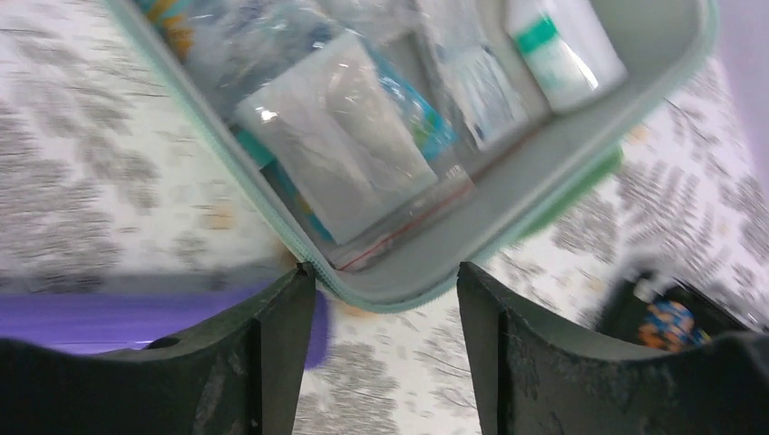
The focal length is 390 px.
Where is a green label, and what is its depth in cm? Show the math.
Pixel: (540, 33)
Opposite edges: (519, 48), (553, 24)
Size in pixels = sqrt((553 - 519)^2 + (48 - 24)^2) = 42 px
True size ≈ 2.4 cm
Distance from the camera = focal length * true size / size in pixels = 390 * 2.4 / 42 = 22.3 cm
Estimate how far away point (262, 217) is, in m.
0.218
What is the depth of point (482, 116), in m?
0.250
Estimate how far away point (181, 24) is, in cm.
18.4
